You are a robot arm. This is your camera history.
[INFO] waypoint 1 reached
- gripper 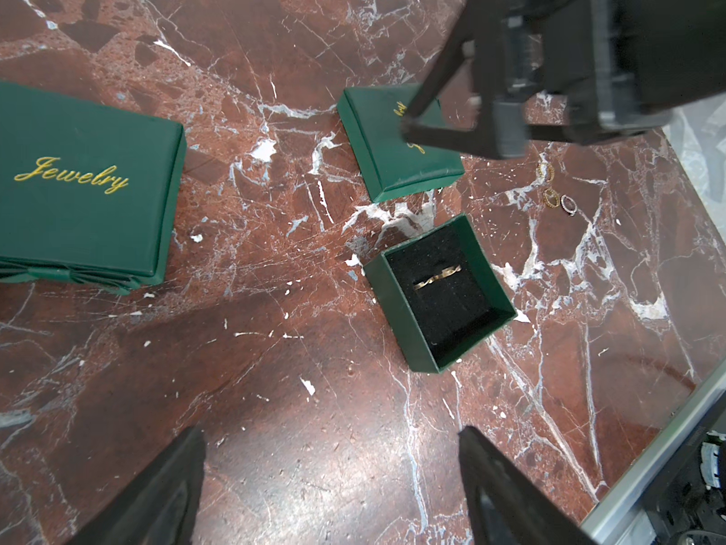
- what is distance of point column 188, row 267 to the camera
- 7.1 in
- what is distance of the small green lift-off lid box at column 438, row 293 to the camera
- 9.1 in
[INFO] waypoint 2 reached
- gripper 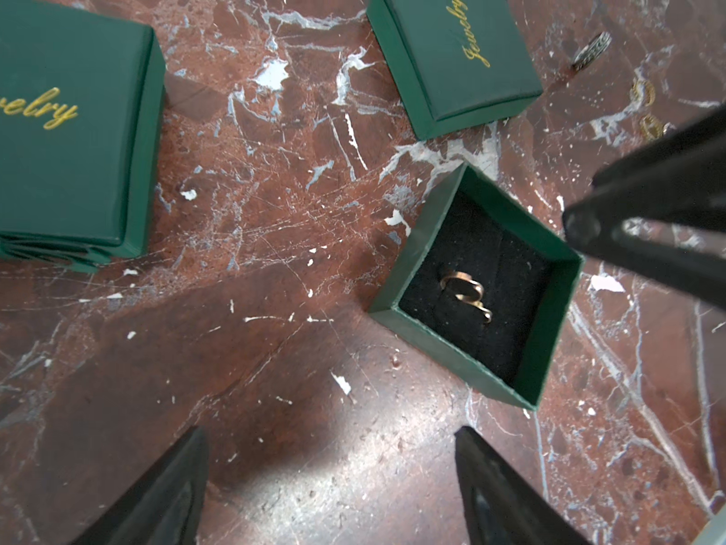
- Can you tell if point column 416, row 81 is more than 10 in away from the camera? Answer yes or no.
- no
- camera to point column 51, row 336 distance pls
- 4.5 in
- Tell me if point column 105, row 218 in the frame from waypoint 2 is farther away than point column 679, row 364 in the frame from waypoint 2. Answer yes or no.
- no
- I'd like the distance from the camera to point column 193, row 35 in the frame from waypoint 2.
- 6.0 in
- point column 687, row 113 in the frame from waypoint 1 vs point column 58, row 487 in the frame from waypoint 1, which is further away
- point column 687, row 113 in the frame from waypoint 1
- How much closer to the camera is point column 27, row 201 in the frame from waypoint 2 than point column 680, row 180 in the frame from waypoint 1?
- 14.6 in
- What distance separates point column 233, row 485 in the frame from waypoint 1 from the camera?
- 6.5 in
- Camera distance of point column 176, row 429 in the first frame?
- 6.3 in
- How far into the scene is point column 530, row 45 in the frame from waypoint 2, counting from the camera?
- 9.3 in
